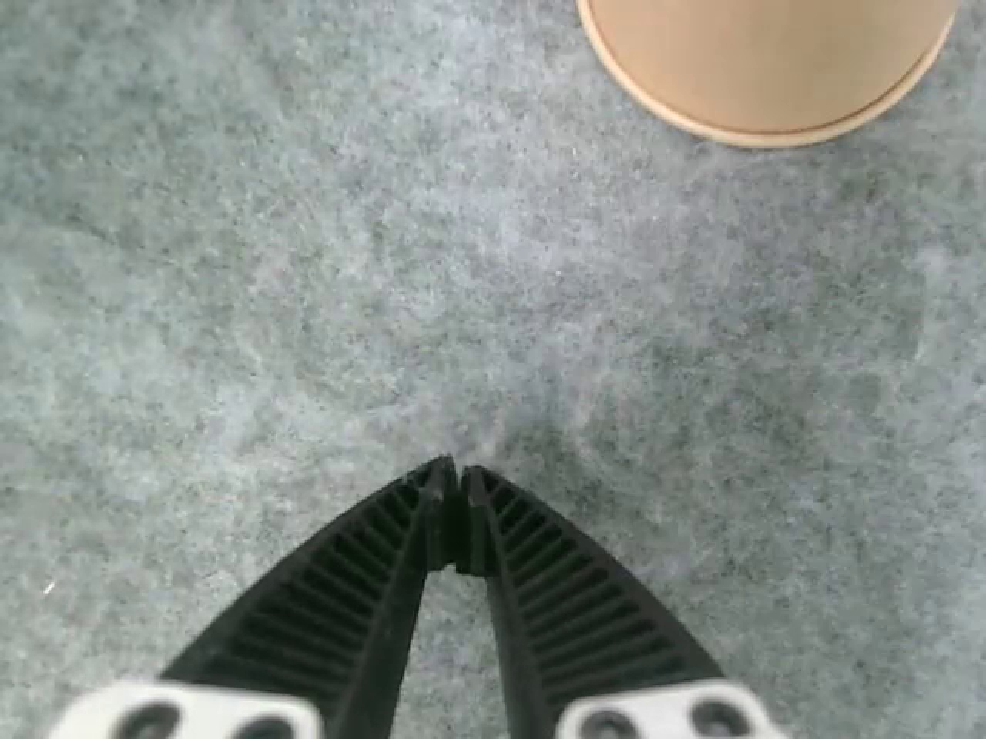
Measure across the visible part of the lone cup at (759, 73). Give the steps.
Actual span ≈ 6.1 cm
Endpoints: (610, 73), (923, 73)
Apparent span = 923 − 610 = 313 px
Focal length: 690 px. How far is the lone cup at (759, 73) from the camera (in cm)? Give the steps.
Distance = focal length × actual span ÷ apparent span = 690 × 6.1 ÷ 313 = 13.4 cm
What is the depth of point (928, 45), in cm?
13.5
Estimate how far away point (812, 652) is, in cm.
13.3
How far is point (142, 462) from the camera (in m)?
0.137
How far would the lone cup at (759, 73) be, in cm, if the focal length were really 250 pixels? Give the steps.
Distance = focal length × actual span ÷ apparent span = 250 × 6.1 ÷ 313 = 4.9 cm
